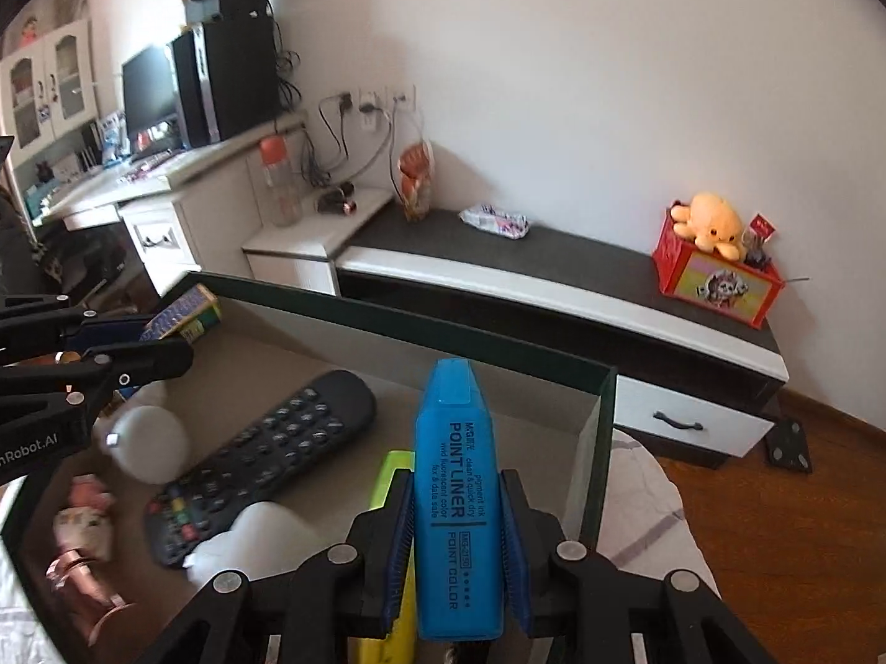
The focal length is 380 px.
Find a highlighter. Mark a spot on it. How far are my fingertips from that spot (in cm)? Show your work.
Where the fingertips would meet: at (456, 492), depth ≈ 12.9 cm
Highlighter: at (458, 506), depth ≈ 10.2 cm
Forward = object depth - fingertip depth = 10.2 - 12.9 = -2.7 cm
Right of the fingertips ≈ 0.0 cm
Down from the fingertips ≈ -0.4 cm
Total distance = √(forward² + right² + down²) = √((-2.7)² + 0.0² + (-0.4)²) = 2.7 cm
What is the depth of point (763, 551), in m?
0.782
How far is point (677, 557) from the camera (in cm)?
15.7
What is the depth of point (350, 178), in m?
1.062
